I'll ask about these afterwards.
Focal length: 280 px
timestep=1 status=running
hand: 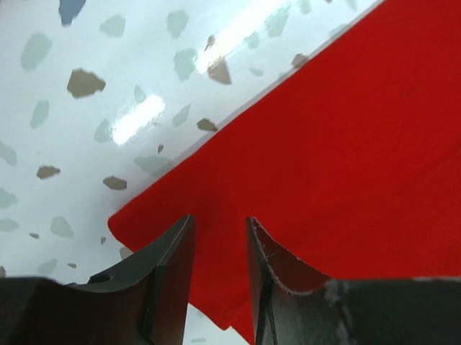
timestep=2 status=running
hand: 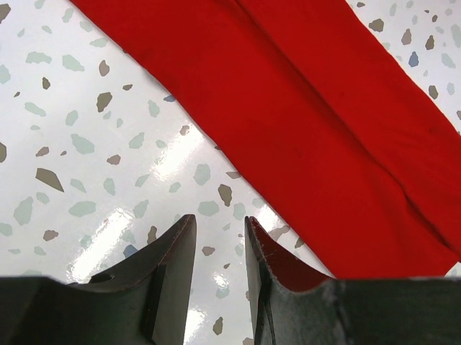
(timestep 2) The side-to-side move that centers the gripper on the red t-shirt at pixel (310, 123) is 3 inches right.
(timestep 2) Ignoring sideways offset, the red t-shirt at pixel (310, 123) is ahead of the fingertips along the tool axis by 6 inches.
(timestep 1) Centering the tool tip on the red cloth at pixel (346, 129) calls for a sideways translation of 3 inches right.
